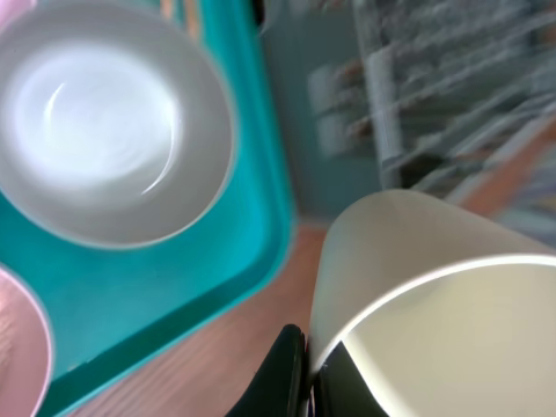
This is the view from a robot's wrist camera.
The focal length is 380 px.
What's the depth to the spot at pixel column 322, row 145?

Roughly 0.276m from the viewpoint.

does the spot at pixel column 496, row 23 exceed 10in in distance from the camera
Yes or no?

yes

